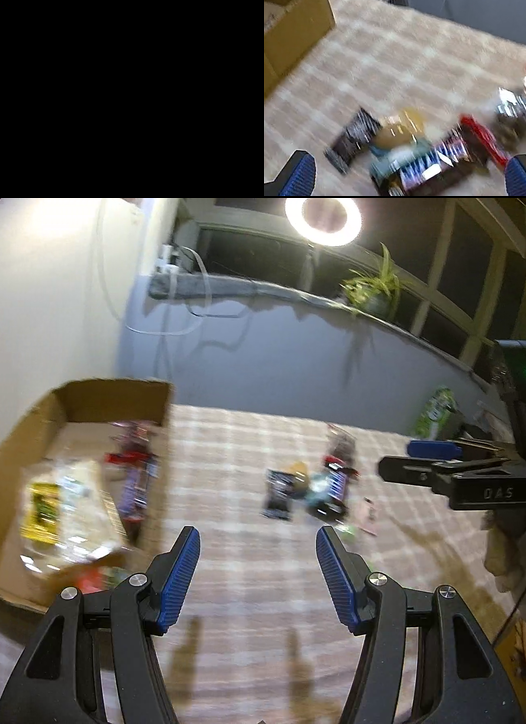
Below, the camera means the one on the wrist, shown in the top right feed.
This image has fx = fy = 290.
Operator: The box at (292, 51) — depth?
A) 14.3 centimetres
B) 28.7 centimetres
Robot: B
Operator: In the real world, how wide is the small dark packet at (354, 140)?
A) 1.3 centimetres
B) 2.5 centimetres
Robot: B
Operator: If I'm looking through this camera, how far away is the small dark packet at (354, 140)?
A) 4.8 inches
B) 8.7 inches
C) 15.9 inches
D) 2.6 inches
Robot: B
